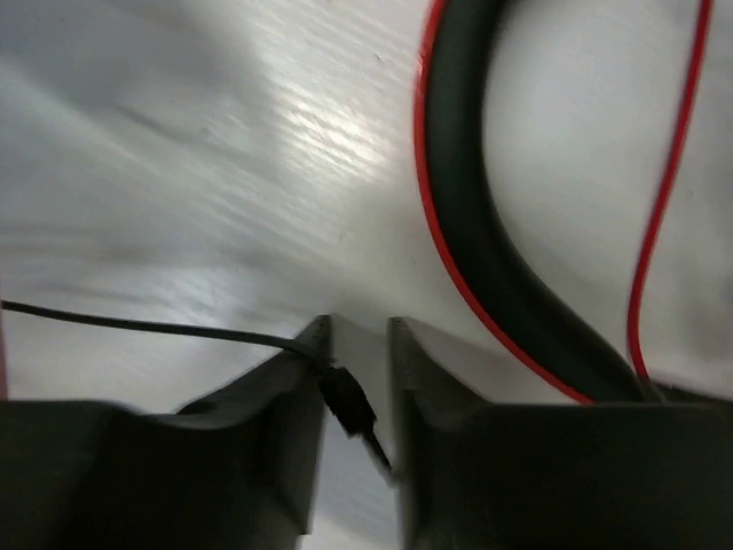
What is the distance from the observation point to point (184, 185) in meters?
0.14

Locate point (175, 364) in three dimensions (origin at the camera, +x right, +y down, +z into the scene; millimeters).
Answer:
(-70, 33, 156)

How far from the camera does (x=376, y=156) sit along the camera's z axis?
0.14 m

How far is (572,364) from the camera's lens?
11.2cm

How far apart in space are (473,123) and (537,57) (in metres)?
0.05

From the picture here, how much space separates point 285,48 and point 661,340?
5.98 inches

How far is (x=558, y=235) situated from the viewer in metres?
0.14

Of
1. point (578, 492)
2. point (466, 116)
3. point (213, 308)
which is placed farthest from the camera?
point (213, 308)

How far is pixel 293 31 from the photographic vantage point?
5.33 inches

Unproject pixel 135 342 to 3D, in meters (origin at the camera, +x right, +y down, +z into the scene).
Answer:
(-0.084, 0.024, 0.155)

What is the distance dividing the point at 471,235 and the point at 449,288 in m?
0.04

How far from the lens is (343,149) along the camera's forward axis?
0.462 feet

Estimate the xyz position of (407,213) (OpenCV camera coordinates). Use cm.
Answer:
(1.0, -1.8, 14.3)

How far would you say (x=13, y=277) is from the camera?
153 mm

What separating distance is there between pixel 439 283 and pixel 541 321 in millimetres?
41

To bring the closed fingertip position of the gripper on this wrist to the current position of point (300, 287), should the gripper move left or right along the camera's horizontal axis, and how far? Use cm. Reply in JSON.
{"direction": "left", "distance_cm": 1.9}

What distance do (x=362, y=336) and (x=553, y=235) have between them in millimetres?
70

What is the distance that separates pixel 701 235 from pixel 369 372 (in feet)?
0.38

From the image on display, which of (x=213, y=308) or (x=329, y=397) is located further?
(x=213, y=308)

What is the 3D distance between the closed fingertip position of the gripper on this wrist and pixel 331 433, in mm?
40

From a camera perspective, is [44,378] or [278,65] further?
[44,378]

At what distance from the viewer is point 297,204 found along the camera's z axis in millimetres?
144

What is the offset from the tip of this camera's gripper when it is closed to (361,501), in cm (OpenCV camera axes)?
(0.0, 6.4, 1.3)

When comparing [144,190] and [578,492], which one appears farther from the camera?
[144,190]

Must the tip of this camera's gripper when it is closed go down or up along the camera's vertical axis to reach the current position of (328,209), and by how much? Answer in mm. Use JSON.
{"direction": "up", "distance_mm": 39}

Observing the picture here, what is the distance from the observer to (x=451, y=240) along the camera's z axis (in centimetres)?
10.9

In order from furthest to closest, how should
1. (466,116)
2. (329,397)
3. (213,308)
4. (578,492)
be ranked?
1. (213,308)
2. (329,397)
3. (466,116)
4. (578,492)
